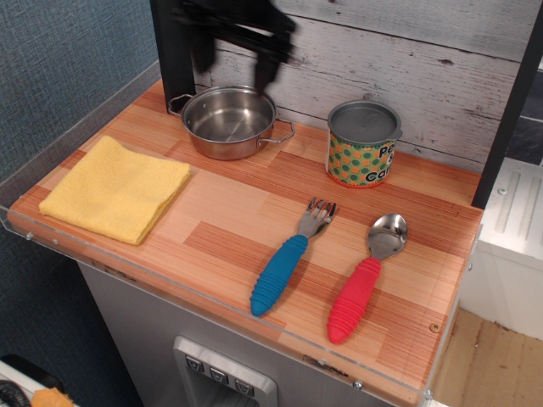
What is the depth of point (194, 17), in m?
0.392
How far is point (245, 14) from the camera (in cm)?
36.7
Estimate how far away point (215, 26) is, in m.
0.390
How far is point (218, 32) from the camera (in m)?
0.393
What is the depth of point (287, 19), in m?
0.367
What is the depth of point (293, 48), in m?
0.378
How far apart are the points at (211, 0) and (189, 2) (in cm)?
2.5
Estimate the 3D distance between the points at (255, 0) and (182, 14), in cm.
5.9
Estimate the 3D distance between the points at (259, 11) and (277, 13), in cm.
1.3
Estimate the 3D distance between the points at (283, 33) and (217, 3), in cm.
5.2
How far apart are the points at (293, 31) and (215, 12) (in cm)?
5.9
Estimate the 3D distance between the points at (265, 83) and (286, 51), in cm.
3.2
